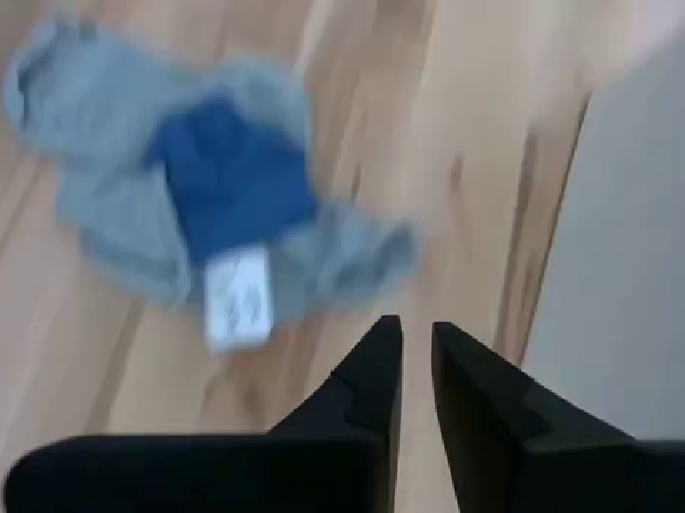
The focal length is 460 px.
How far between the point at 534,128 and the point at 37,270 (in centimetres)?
34.5

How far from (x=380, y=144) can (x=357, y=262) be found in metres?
0.093

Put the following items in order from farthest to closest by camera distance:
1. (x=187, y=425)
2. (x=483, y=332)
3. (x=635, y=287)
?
1. (x=483, y=332)
2. (x=187, y=425)
3. (x=635, y=287)

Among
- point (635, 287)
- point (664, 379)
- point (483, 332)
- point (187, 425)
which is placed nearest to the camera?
point (664, 379)

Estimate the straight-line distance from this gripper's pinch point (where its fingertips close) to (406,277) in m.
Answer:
0.203

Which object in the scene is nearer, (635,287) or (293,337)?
(635,287)

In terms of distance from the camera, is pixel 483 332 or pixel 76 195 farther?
pixel 483 332

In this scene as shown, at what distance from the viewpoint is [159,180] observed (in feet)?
0.811

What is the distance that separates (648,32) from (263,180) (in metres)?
0.370

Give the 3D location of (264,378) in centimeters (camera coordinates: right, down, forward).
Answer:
(-4.6, 7.3, 28.1)

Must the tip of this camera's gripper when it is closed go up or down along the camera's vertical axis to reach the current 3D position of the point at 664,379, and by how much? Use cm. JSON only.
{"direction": "down", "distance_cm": 3.5}

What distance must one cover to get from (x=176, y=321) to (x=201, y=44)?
178 millimetres

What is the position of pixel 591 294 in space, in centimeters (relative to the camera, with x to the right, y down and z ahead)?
(14.9, 2.3, 26.5)

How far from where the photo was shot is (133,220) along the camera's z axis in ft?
0.815

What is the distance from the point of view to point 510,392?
6.9cm

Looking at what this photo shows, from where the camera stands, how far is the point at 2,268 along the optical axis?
10.33 inches

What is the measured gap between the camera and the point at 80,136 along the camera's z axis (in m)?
0.275

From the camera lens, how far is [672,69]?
0.883 ft

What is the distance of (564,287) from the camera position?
296 millimetres

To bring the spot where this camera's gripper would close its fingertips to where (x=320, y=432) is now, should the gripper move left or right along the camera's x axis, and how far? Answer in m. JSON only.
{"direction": "left", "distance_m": 0.021}

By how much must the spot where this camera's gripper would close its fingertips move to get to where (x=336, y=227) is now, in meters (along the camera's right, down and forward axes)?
(-0.022, -0.037, 0.176)

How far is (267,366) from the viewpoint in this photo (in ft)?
0.926

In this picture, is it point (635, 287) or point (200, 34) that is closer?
point (635, 287)

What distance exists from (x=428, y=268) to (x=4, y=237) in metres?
0.250

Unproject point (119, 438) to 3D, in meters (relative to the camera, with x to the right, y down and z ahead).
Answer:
(-0.017, 0.014, 0.036)

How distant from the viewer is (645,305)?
0.219 metres

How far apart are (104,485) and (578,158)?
0.373 m
